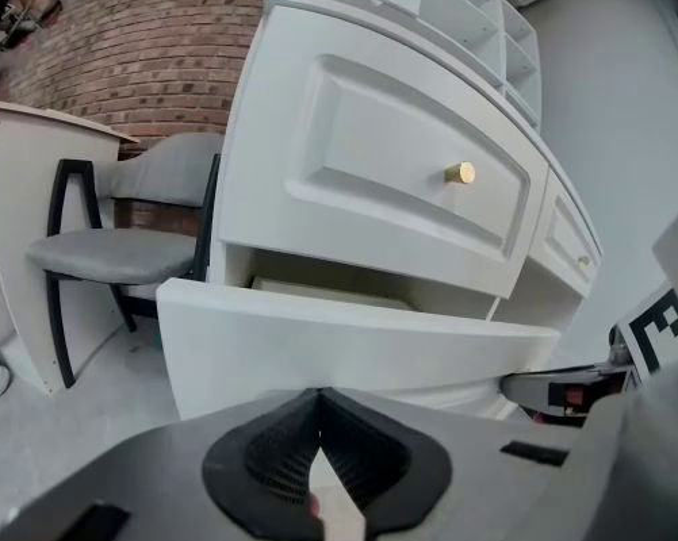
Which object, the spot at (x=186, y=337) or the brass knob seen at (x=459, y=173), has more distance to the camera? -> brass knob seen at (x=459, y=173)
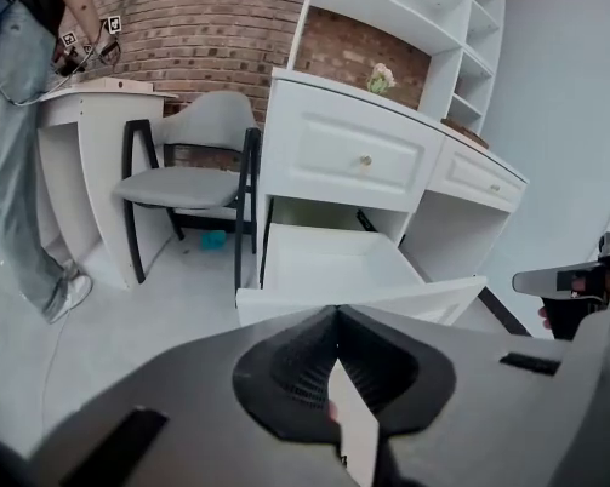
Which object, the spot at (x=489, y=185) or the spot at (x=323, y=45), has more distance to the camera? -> spot at (x=323, y=45)
